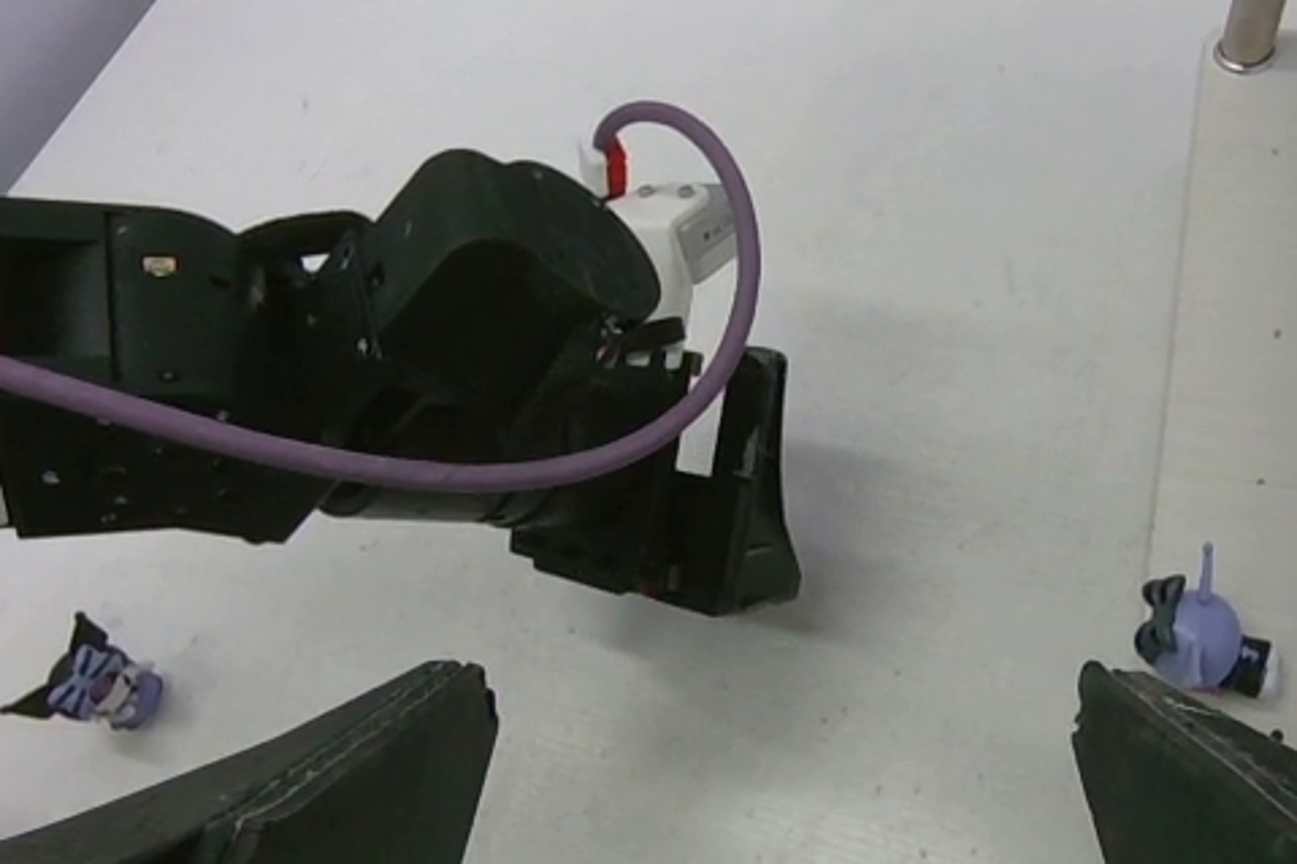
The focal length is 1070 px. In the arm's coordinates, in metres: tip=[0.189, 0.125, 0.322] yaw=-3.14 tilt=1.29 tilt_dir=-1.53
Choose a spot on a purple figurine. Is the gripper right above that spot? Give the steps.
Purple figurine: at (1195, 640)
Spot straight below the gripper: (891, 853)
Gap right in the image ≈ 0.112 m
Gap up in the image ≈ 0.059 m
Image right, in the arm's axes = (cos(yaw), sin(yaw)) = (cos(-3.14), sin(-3.14)) = (-1.000, -0.002)
Image up, in the arm's axes = (-sin(yaw), cos(yaw)) = (0.002, -1.000)
Move = gap right * image right + gap up * image up = 0.112 * (-1.000, -0.002) + 0.059 * (0.002, -1.000) = (-0.112, -0.059) m
Target = tip + move = (0.189, 0.125) + (-0.112, -0.059) = (0.077, 0.066) m
Length of the move = sqrt((-0.112)^2 + (-0.059)^2) = 0.127 m
Lined up (within 0.02 m)? 0.127 >= 0.02, so no
